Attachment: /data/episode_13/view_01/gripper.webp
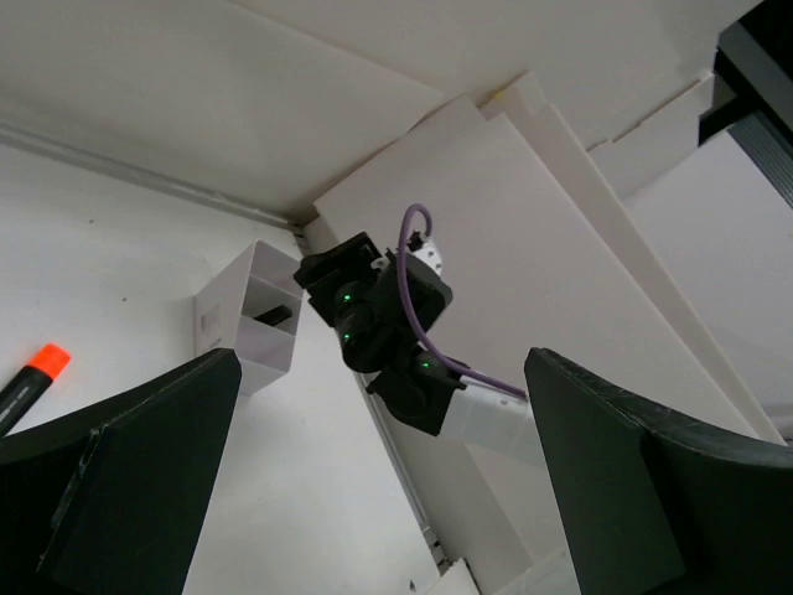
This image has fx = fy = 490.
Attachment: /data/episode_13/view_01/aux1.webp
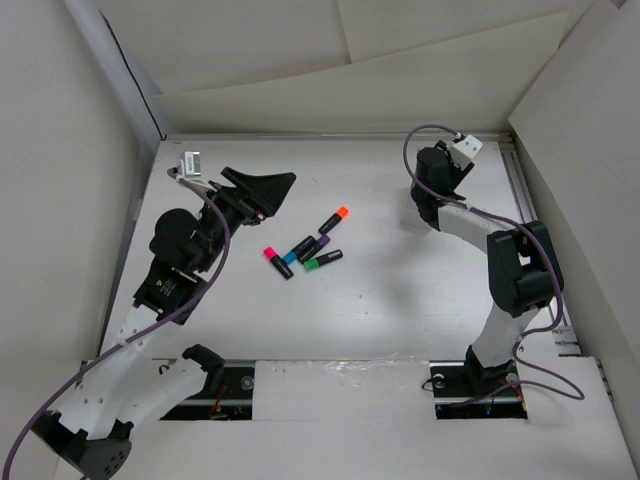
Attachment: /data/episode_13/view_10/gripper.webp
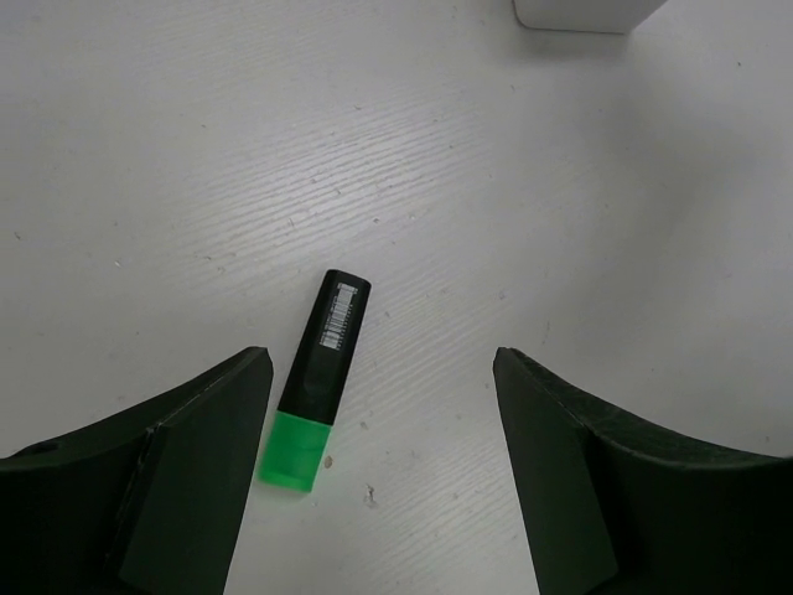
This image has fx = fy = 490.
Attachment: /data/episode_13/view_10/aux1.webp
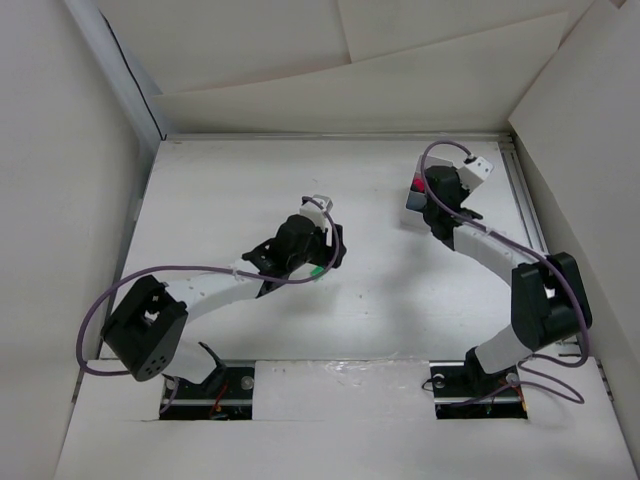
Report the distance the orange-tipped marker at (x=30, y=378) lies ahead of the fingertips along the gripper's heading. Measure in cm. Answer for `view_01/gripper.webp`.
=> 13.9 cm along the approach axis.
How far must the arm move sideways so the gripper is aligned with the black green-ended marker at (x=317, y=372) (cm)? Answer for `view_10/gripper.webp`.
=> Maybe 3.3 cm left.
